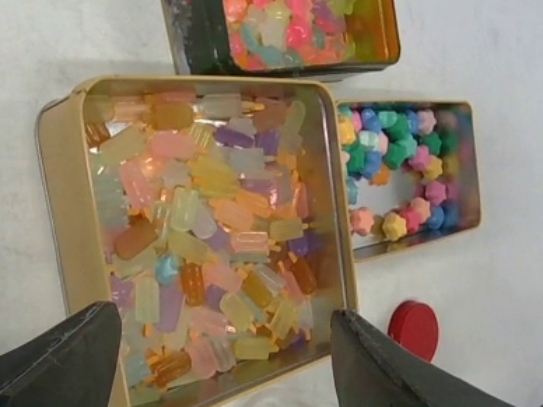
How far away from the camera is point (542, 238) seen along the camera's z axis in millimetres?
712

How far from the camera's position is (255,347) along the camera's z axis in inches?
14.48

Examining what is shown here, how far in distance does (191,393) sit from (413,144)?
303 millimetres

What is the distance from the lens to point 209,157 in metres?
0.354

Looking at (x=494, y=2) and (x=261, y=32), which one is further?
(x=494, y=2)

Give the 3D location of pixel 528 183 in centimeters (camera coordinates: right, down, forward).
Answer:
(31.4, -2.3, 69.3)

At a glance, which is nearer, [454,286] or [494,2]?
[454,286]

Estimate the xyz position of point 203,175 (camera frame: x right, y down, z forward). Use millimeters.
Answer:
(-43, -17, 351)

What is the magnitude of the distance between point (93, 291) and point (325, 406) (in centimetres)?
24.4

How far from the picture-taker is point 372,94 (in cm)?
49.5

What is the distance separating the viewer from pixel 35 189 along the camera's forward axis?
293 millimetres

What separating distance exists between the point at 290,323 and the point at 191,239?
0.338 ft

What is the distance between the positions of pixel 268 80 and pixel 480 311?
40.3 cm

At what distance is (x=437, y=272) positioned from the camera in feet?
1.806

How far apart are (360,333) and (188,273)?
23.1 centimetres

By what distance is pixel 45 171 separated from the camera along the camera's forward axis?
295 mm

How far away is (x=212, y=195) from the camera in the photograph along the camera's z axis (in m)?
0.354

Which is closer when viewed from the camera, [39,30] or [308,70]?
[39,30]

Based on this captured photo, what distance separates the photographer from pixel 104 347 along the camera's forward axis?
133 mm

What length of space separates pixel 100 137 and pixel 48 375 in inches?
9.09

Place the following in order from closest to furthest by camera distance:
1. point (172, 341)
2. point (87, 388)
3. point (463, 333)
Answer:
point (87, 388)
point (172, 341)
point (463, 333)

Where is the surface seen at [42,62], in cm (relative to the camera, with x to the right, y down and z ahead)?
(-12.5, -7.7, 30.1)

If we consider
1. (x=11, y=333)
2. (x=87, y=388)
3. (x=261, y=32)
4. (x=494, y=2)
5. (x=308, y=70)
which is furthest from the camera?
(x=494, y=2)
